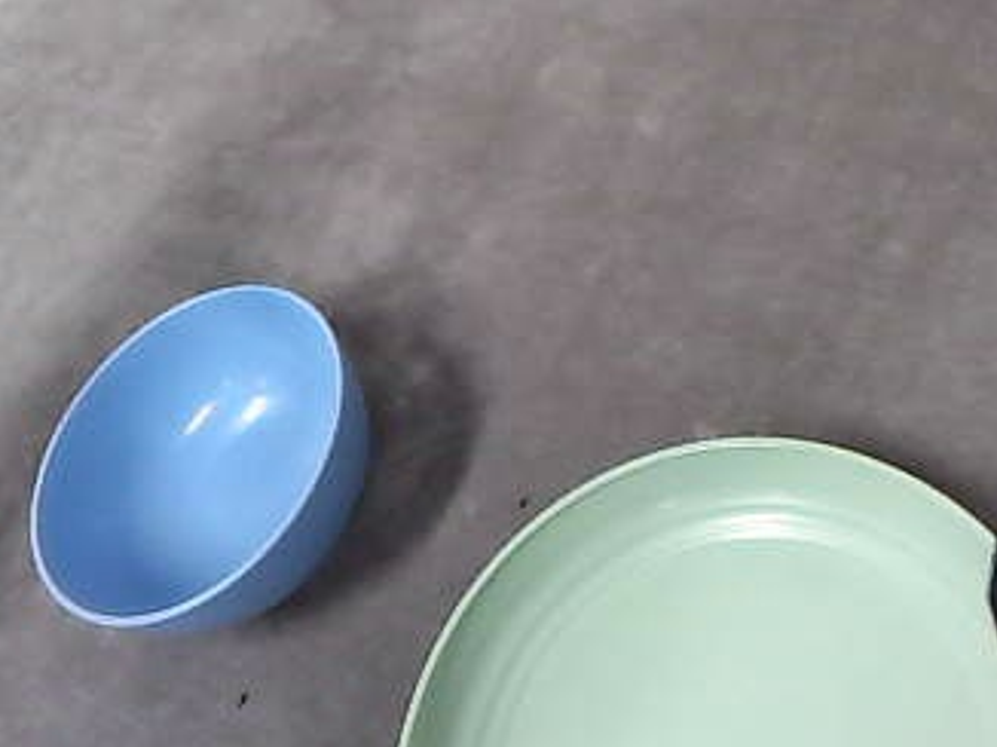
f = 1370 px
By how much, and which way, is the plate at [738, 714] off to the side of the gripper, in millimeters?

73 mm right, approximately.

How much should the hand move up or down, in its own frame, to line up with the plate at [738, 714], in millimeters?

Move the gripper 205 mm down.

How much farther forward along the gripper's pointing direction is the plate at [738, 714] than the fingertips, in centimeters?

22.1 cm in the pointing direction.

